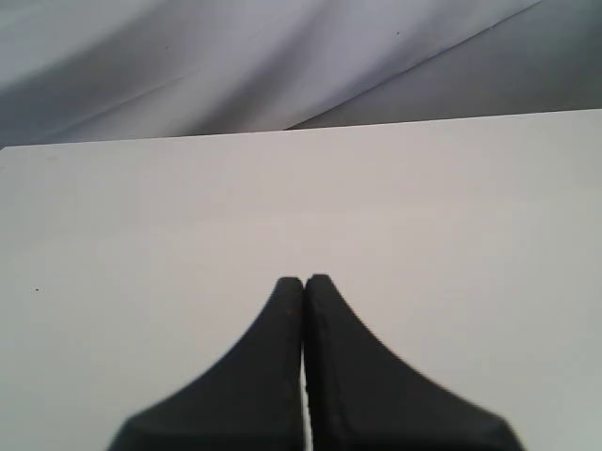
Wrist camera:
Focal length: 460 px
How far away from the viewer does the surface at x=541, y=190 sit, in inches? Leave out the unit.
20.0
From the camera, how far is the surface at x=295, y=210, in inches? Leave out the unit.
20.1
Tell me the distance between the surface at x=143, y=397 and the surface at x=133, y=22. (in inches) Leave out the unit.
29.3
